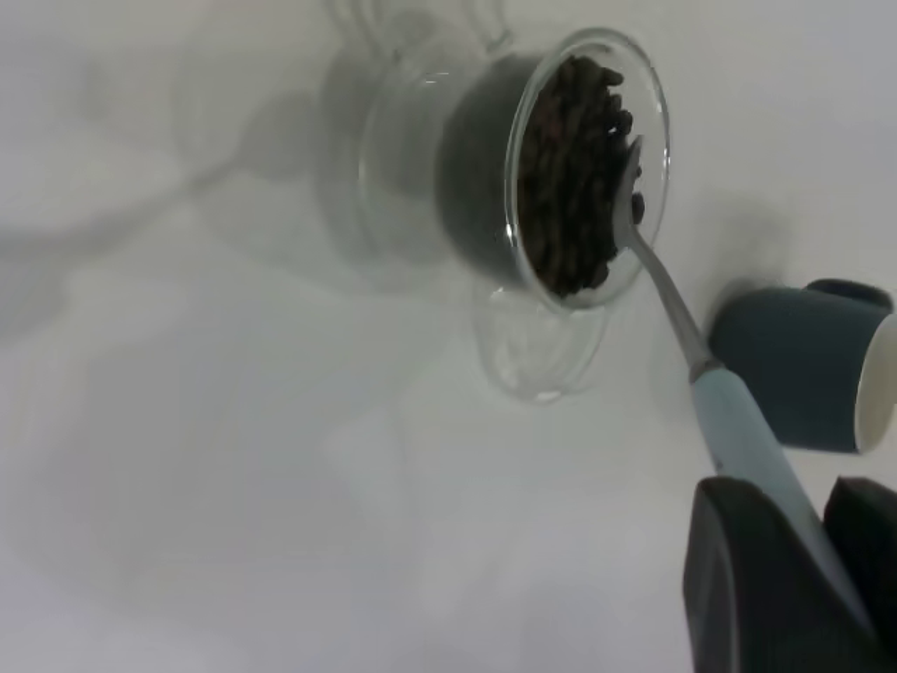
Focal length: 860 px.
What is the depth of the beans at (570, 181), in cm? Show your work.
Real size ≈ 7.5 cm
Endpoints: (557, 294), (585, 56)
Size in the image = √((585 − 557)² + (294 − 56)²) = 240 px
Depth = focal length × real size / size in the image = 860 × 7.5 / 240 = 26.9 cm
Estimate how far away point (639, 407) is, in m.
0.480
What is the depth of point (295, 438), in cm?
31.2
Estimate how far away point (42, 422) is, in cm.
24.9
